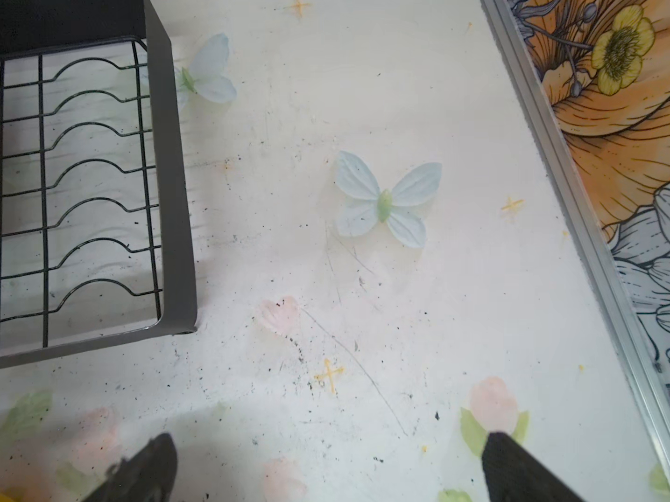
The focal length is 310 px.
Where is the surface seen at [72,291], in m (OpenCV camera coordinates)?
(-0.233, 0.034, 0.274)

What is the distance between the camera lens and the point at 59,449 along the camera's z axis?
0.802 feet

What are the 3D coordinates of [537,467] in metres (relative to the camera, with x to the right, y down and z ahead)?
(0.050, 0.050, 0.075)

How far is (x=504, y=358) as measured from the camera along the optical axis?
0.271 metres

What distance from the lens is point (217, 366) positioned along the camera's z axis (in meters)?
0.264

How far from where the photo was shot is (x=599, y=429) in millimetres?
257

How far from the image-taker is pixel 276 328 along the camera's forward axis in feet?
0.897

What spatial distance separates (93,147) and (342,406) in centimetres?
32.3

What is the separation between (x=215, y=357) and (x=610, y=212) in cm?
42.4

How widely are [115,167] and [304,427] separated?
0.286 meters

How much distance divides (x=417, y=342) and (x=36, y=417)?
32.7 cm

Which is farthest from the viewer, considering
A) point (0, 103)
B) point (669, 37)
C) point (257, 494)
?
point (0, 103)

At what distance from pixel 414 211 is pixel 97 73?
332mm

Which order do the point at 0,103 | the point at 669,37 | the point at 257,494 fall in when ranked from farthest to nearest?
the point at 0,103
the point at 669,37
the point at 257,494

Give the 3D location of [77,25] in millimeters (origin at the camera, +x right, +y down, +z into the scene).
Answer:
(-238, -194, 301)

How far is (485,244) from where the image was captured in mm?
298

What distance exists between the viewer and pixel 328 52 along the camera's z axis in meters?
0.352

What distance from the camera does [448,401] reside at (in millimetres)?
260

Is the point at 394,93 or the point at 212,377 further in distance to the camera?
the point at 394,93

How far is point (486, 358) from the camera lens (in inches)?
10.66

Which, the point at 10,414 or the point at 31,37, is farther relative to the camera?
the point at 31,37

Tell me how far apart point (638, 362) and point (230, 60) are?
49.1 centimetres
